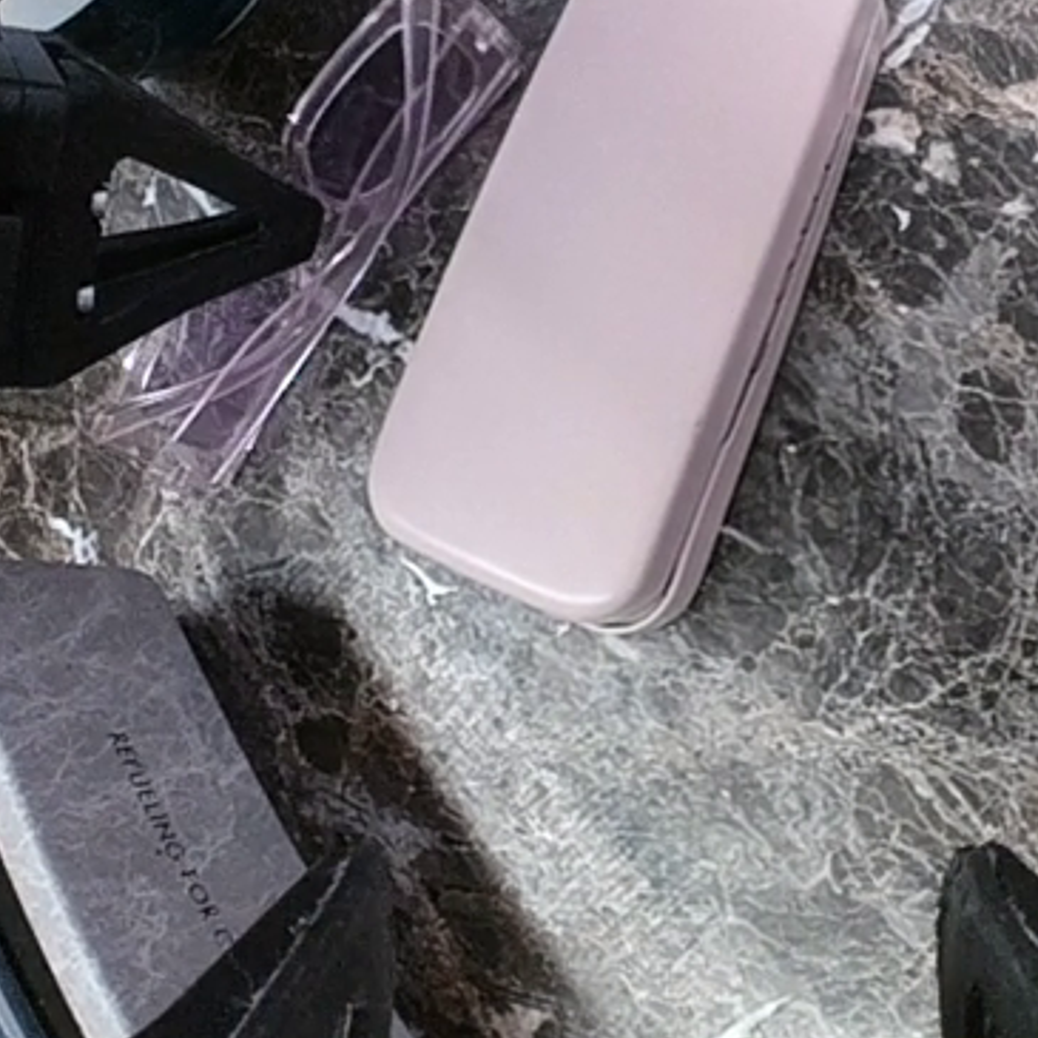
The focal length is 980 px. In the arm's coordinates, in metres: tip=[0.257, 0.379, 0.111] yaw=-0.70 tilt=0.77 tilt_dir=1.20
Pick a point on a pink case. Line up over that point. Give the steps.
Pink case: at (578, 405)
Where the gripper would land: (819, 789)
Gap right in the image ≈ -0.040 m
Gap up in the image ≈ 0.076 m
Image right, in the arm's axes = (cos(yaw), sin(yaw)) = (cos(-0.70), sin(-0.70)) = (0.765, -0.644)
Image up, in the arm's axes = (-sin(yaw), cos(yaw)) = (0.644, 0.765)
Move = gap right · image right + gap up · image up = -0.040 · (0.765, -0.644) + 0.076 · (0.644, 0.765) = (0.018, 0.084) m
Goal = tip + move = (0.257, 0.379) + (0.018, 0.084) = (0.275, 0.463) m
Length of the move = √(0.018² + 0.084²) = 0.086 m
Lined up already (within 0.02 m)? 0.086 ≥ 0.02, so no
